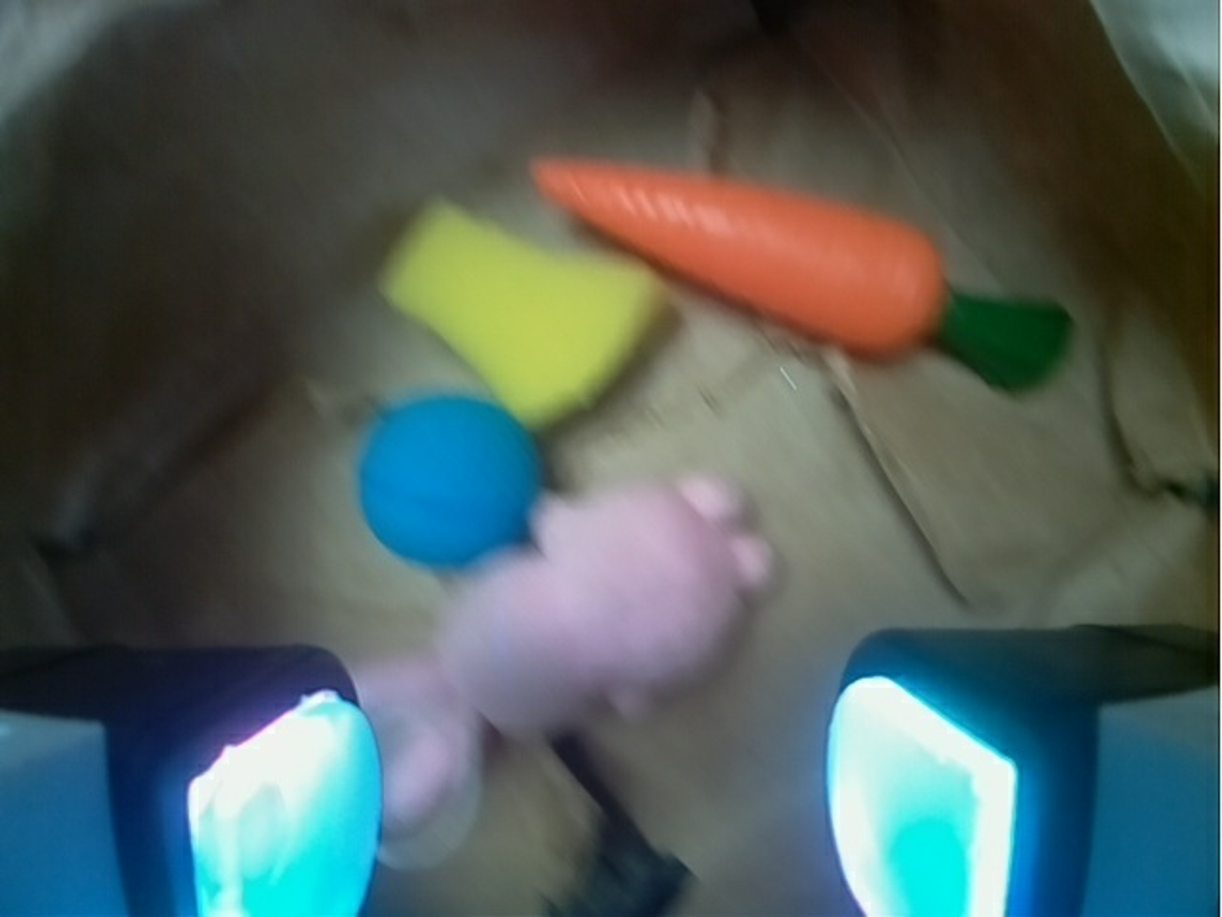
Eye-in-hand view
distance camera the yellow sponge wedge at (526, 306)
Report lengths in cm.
14.2 centimeters
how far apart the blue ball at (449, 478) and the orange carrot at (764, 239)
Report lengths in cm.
8.6 centimeters
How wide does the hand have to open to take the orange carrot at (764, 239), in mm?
29 millimeters
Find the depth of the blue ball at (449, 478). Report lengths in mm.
131 millimeters
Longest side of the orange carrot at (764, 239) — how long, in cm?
13.2 centimeters
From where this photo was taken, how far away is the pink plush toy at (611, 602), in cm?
12.5 centimeters
